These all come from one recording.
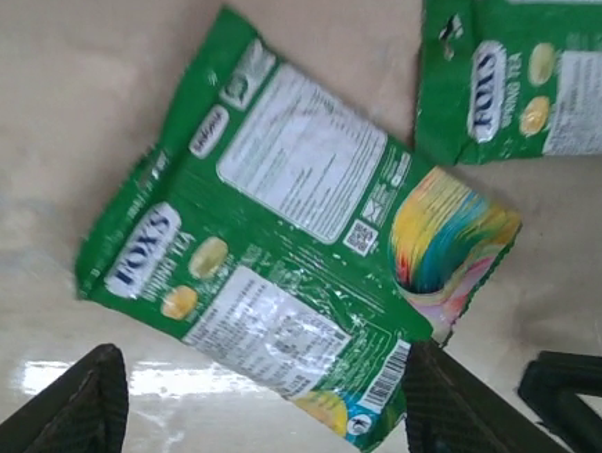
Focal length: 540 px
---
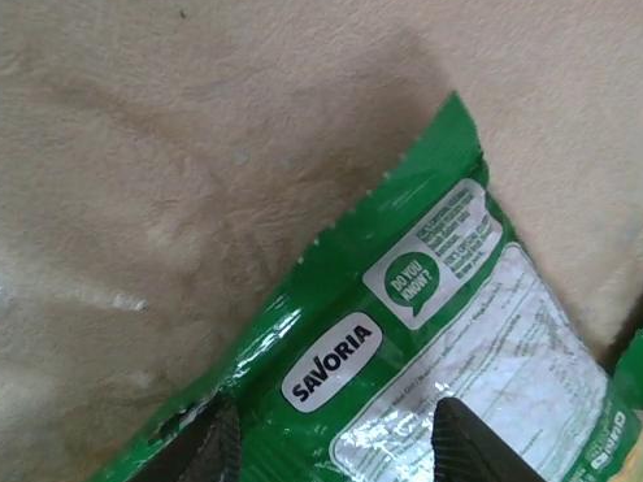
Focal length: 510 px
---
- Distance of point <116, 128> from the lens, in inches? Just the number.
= 3.2
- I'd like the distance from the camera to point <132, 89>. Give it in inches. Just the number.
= 3.1
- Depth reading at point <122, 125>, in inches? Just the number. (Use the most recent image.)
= 3.2
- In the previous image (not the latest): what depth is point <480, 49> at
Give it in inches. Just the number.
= 9.6
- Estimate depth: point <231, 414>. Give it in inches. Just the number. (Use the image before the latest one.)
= 10.4
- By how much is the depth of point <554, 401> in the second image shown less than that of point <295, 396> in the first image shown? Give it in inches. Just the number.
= 5.3
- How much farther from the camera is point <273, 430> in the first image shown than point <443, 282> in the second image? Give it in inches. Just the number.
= 6.8
